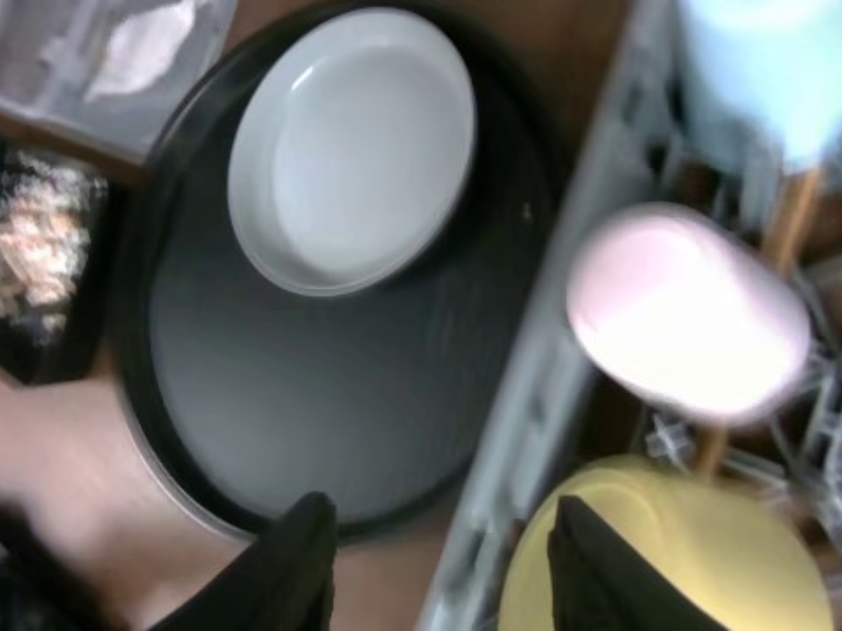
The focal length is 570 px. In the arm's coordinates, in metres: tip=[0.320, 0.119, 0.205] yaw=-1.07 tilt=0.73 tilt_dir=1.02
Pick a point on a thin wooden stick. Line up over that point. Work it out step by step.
Thin wooden stick: pixel (792, 219)
Spot straight below the gripper: (609, 458)
Error right in the picture ≈ 0.085 m
Error up in the picture ≈ 0.103 m
Picture right, in the arm's axes = (cos(yaw), sin(yaw)) = (cos(-1.07), sin(-1.07)) = (0.480, -0.877)
Picture up, in the arm's axes = (-sin(yaw), cos(yaw)) = (0.877, 0.480)
Move = error right × picture right + error up × picture up = 0.085 × (0.480, -0.877) + 0.103 × (0.877, 0.480) = (0.131, -0.025) m
New position = tip + move = (0.320, 0.119) + (0.131, -0.025) = (0.451, 0.094) m
Distance to move = √(0.131² + (-0.025)²) = 0.133 m
Lined up before the move (within 0.02 m)? 0.133 ≥ 0.02, so no
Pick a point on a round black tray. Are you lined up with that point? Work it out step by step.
Round black tray: pixel (300, 395)
Spot straight below the gripper: (609, 458)
Error right in the picture ≈ -0.195 m
Error up in the picture ≈ 0.034 m
Picture right, in the arm's axes = (cos(yaw), sin(yaw)) = (cos(-1.07), sin(-1.07)) = (0.480, -0.877)
Picture up, in the arm's axes = (-sin(yaw), cos(yaw)) = (0.877, 0.480)
Move = error right × picture right + error up × picture up = -0.195 × (0.480, -0.877) + 0.034 × (0.877, 0.480) = (-0.064, 0.187) m
New position = tip + move = (0.320, 0.119) + (-0.064, 0.187) = (0.256, 0.306) m
Distance to move = √((-0.064)² + 0.187²) = 0.198 m
Lined up (within 0.02 m)? 0.198 ≥ 0.02, so no
